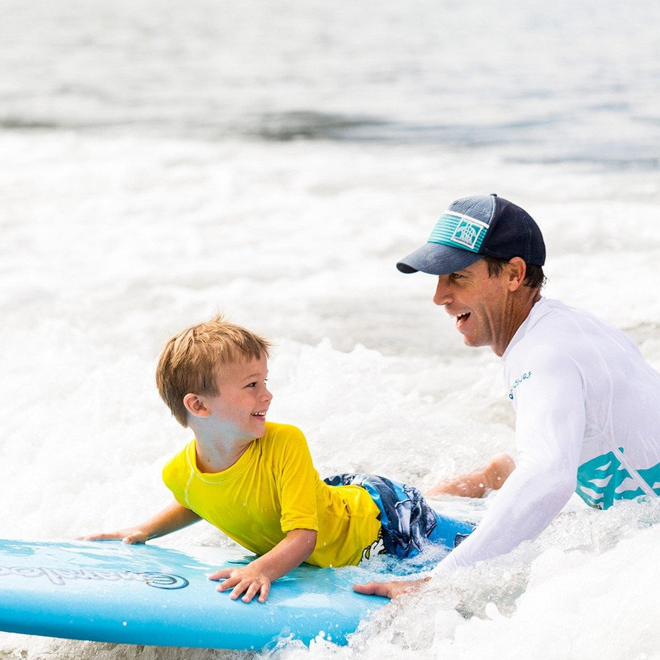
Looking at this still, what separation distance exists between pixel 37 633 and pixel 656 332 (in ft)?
24.7

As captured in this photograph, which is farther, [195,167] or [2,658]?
[195,167]

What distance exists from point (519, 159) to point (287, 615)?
1762 cm

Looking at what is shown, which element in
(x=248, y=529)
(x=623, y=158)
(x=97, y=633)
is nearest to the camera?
(x=97, y=633)

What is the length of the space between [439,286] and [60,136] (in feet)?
69.9

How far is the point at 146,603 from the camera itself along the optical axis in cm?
499

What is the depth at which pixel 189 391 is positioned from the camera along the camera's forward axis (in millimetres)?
5559

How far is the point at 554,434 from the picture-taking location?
15.9 ft

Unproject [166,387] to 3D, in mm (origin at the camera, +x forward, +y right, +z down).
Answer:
(5664, -469, 164)

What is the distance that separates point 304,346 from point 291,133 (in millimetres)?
14705

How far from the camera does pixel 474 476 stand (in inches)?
305

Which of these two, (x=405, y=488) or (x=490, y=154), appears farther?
(x=490, y=154)

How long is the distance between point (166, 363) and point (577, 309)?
1.17m

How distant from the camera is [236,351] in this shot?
17.8 feet

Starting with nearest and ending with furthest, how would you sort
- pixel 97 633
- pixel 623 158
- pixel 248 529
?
pixel 97 633
pixel 248 529
pixel 623 158

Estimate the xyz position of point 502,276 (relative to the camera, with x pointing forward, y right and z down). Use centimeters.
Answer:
(556, 48, -15)

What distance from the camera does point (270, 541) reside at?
5812 mm

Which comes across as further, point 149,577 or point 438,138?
point 438,138

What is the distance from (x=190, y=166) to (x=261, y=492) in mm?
17495

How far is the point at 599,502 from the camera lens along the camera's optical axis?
5.69 metres

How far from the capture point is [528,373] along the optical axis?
16.8 feet

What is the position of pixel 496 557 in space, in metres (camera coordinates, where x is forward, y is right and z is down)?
(4.87, 0.41, 0.56)

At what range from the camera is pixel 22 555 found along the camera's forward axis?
549 centimetres
